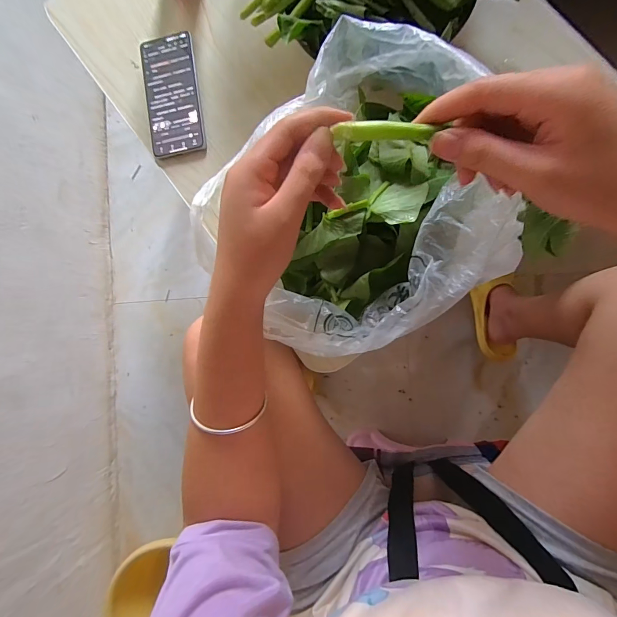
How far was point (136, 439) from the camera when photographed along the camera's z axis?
916 mm

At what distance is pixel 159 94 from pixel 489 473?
0.67 metres

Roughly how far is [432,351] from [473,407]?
0.15 meters

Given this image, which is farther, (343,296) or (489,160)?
(343,296)

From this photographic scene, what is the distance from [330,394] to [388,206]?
0.63 m

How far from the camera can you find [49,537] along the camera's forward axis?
2.340 feet

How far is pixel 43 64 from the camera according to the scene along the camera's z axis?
82.1cm

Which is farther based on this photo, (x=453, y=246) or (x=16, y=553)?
(x=16, y=553)

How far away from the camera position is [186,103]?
465 millimetres

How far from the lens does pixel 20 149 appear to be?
740mm

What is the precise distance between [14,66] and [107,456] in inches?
35.83

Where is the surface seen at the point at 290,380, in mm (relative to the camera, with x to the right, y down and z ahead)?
(-20, 79, 387)

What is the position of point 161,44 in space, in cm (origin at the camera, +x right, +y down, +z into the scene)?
(-20.1, -36.0, 47.6)

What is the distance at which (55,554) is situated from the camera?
724mm

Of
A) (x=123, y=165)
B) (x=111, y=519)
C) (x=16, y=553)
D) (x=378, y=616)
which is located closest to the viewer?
(x=378, y=616)

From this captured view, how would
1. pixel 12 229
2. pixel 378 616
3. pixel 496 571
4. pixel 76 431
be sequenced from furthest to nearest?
pixel 76 431, pixel 12 229, pixel 496 571, pixel 378 616

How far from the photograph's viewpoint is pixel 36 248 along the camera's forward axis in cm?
75.0

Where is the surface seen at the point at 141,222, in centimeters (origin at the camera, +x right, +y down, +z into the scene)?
(-45.8, -23.7, 96.1)

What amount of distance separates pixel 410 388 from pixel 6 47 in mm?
1158

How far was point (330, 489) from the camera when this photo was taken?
417 mm

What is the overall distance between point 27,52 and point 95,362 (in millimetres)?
726

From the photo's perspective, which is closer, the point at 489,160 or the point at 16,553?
the point at 489,160

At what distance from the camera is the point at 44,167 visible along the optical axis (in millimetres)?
789
